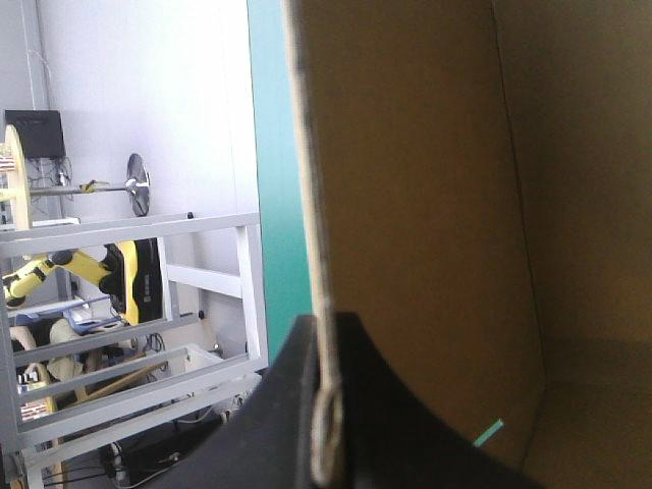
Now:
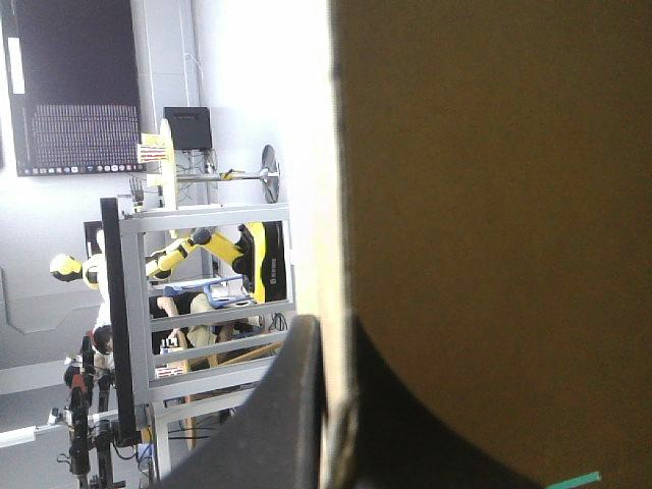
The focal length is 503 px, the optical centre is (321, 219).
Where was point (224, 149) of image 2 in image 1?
[80, 157]
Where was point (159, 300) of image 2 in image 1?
[11, 330]
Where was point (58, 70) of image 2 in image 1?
out of view
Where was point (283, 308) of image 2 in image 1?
[161, 327]
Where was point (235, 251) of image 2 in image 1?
[102, 269]
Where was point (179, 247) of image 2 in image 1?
[35, 269]
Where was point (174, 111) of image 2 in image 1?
[18, 115]
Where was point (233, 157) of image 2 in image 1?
[92, 166]
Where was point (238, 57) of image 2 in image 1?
[95, 59]
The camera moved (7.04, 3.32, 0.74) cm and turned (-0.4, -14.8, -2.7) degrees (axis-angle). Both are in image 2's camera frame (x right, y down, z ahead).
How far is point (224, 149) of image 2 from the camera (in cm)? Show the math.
In image 1: (80, 157)
Lens distortion: small
Corrected for the turn = (80, 157) rotated by (0.4, 14.8, 2.7) degrees = (228, 151)
Disparity in x = 228 - 224 = 4 px, too small to triangulate
Estimated depth ≈ 542.3 cm
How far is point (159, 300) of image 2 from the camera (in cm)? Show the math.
In image 1: (11, 330)
Lens distortion: small
Corrected for the turn = (11, 330) rotated by (0.4, 14.8, 2.7) degrees = (165, 304)
Disparity in x = 165 - 159 = 6 px, too small to triangulate
Estimated depth ≈ 502.1 cm
